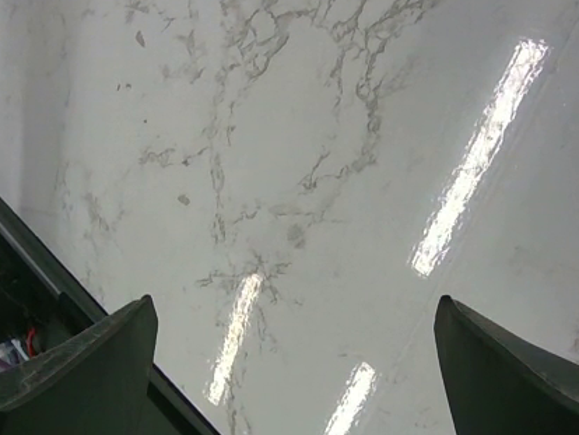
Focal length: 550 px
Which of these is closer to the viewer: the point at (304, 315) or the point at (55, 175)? The nearer to the camera, of the point at (304, 315) and the point at (55, 175), is the point at (304, 315).
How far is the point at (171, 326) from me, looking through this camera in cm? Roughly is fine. The distance from the camera to the point at (171, 326) is 39 centimeters.
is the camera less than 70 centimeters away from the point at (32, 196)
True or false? true
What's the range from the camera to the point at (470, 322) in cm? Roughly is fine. The photo places the point at (470, 322) at a depth of 12 centimeters.
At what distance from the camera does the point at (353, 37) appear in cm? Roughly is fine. The point at (353, 37) lies at roughly 25 centimeters from the camera.
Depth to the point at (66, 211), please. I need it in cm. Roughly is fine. Measured from the camera, the point at (66, 211) is 45 centimeters away.
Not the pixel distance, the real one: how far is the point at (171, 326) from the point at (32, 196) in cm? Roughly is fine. The actual distance between the point at (171, 326) and the point at (32, 196) is close to 20 centimeters.
